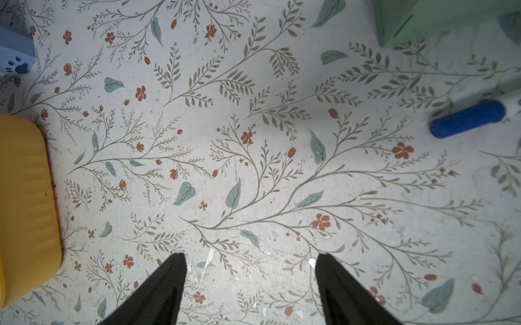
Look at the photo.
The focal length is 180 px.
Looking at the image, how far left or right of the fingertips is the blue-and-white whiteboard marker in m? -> Looks like 0.157 m to the right.
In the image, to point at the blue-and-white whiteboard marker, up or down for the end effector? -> Camera frame says up.
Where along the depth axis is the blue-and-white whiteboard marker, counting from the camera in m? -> The blue-and-white whiteboard marker sits about 0.138 m away.
